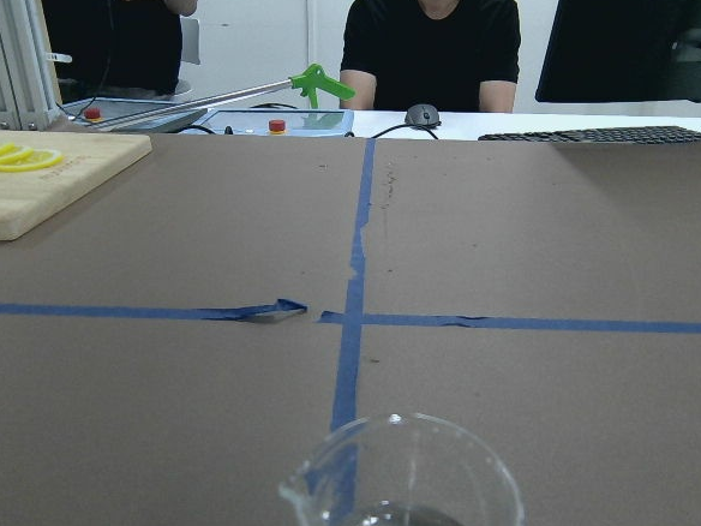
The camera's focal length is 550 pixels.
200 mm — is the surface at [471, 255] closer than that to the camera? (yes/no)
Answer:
no
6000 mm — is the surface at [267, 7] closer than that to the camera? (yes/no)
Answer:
yes
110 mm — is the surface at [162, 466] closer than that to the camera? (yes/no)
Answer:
no
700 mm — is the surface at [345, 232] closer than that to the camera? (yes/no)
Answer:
yes
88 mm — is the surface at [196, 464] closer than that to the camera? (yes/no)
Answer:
no
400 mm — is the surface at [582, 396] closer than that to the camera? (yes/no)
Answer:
yes
